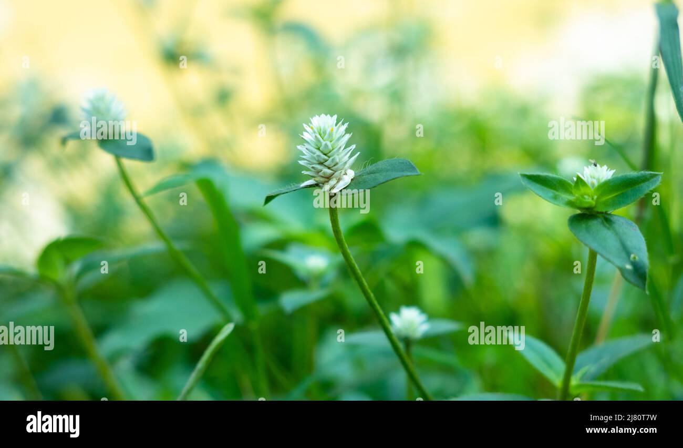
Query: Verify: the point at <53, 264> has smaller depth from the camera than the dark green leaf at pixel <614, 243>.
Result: No
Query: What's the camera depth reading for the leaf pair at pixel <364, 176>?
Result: 276 mm
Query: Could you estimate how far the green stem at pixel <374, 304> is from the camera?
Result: 284 mm
